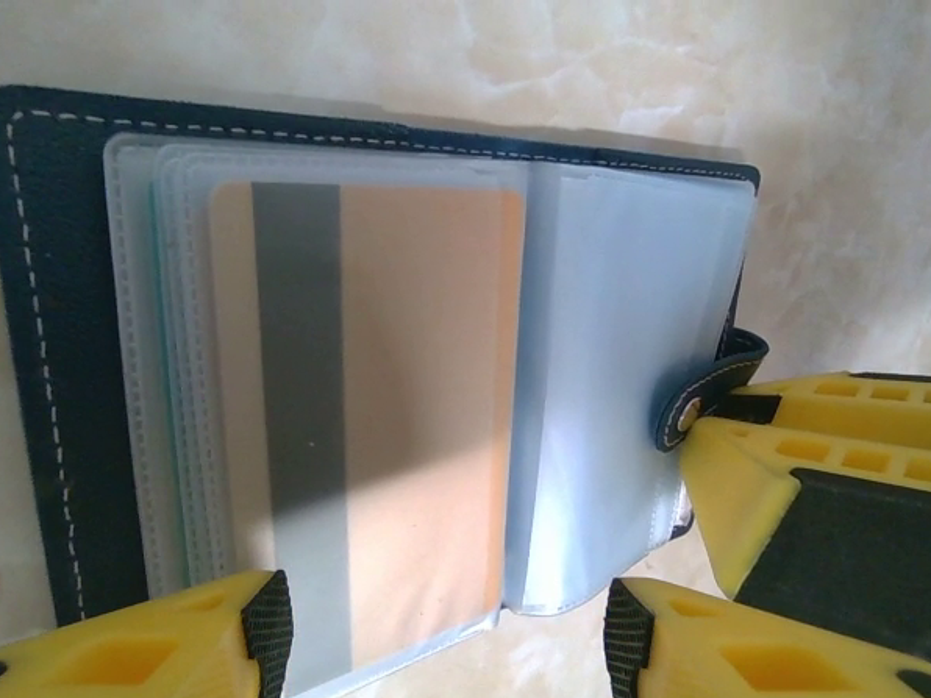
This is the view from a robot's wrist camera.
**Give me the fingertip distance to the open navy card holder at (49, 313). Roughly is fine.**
~7 centimeters

